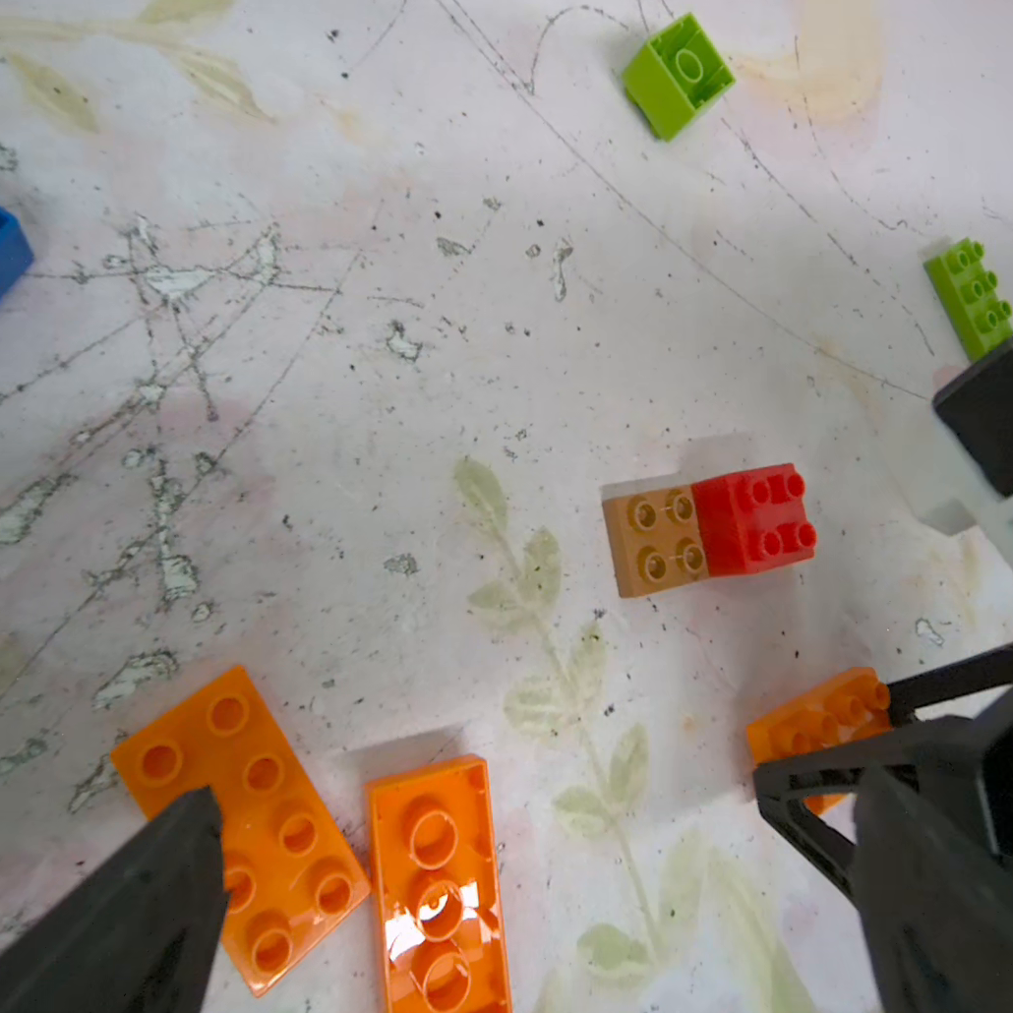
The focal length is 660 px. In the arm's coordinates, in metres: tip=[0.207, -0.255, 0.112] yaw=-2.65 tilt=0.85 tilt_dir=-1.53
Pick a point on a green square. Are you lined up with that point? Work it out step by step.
Green square: pixel (677, 77)
Going straight down, the gripper lands at: (379, 744)
Offset right in the image ~ 0.096 m
Offset up in the image ~ 0.225 m
Image right, in the arm's axes = (cos(yaw), sin(yaw)) = (cos(-2.65), sin(-2.65)) = (-0.882, -0.472)
Image up, in the arm's axes = (-sin(yaw), cos(yaw)) = (0.472, -0.882)
Move = offset right * image right + offset up * image up = 0.096 * (-0.882, -0.472) + 0.225 * (0.472, -0.882) = (0.022, -0.244) m
New position = tip + move = (0.207, -0.255) + (0.022, -0.244) = (0.229, -0.499) m
Distance to move = sqrt(0.022**2 + (-0.244)**2) = 0.245 m
Lined up (within 0.02 m)? 0.245 >= 0.02, so no
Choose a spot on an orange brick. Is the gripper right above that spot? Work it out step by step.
Orange brick: pixel (211, 744)
Going straight down, the gripper lands at: (379, 744)
Offset right in the image ~ -0.042 m
Offset up in the image ~ 0.003 m
Image right, in the arm's axes = (cos(yaw), sin(yaw)) = (cos(-2.65), sin(-2.65)) = (-0.882, -0.472)
Image up, in the arm's axes = (-sin(yaw), cos(yaw)) = (0.472, -0.882)
Move = offset right * image right + offset up * image up = -0.042 * (-0.882, -0.472) + 0.003 * (0.472, -0.882) = (0.038, 0.017) m
New position = tip + move = (0.207, -0.255) + (0.038, 0.017) = (0.245, -0.238) m
Distance to move = sqrt(0.038**2 + 0.017**2) = 0.042 m
Lined up (within 0.02 m)? 0.042 >= 0.02, so no
